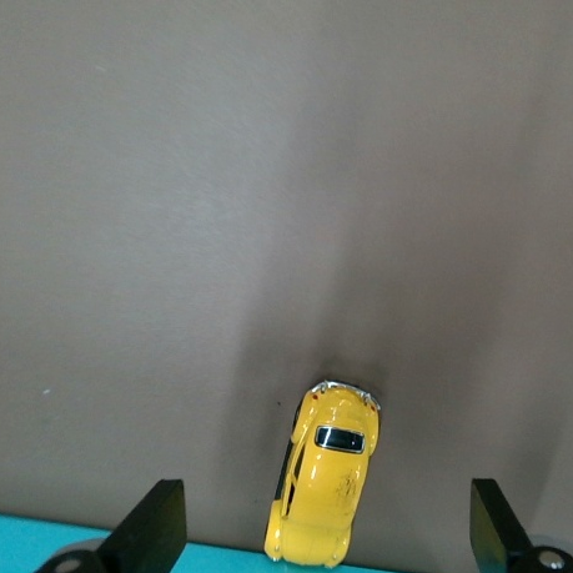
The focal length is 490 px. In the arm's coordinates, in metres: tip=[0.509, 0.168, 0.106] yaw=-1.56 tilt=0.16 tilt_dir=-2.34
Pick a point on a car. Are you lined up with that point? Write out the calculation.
Car: pixel (323, 478)
Spot straight below the gripper: (319, 385)
Gap right in the image ≈ 0.000 m
Gap up in the image ≈ -0.043 m
Image right, in the arm's axes = (cos(yaw), sin(yaw)) = (cos(-1.56), sin(-1.56)) = (0.011, -1.000)
Image up, in the arm's axes = (-sin(yaw), cos(yaw)) = (1.000, 0.011)
Move = gap right × image right + gap up × image up = 0.000 × (0.011, -1.000) + (-0.043) × (1.000, 0.011) = (-0.043, 0.000) m
Target = tip + move = (0.509, 0.168) + (-0.043, 0.000) = (0.466, 0.168) m
Distance to move = √((-0.043)² + 0.000²) = 0.043 m
Lined up (within 0.02 m)? 0.043 ≥ 0.02, so no
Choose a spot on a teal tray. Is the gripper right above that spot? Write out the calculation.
Teal tray: pixel (31, 557)
Spot straight below the gripper: (319, 385)
Gap right in the image ≈ -0.145 m
Gap up in the image ≈ -0.071 m
Image right, in the arm's axes = (cos(yaw), sin(yaw)) = (cos(-1.56), sin(-1.56)) = (0.011, -1.000)
Image up, in the arm's axes = (-sin(yaw), cos(yaw)) = (1.000, 0.011)
Move = gap right × image right + gap up × image up = -0.145 × (0.011, -1.000) + (-0.071) × (1.000, 0.011) = (-0.073, 0.144) m
Target = tip + move = (0.509, 0.168) + (-0.073, 0.144) = (0.436, 0.312) m
Distance to move = √((-0.073)² + 0.144²) = 0.161 m
Lined up (within 0.02 m)? 0.161 ≥ 0.02, so no
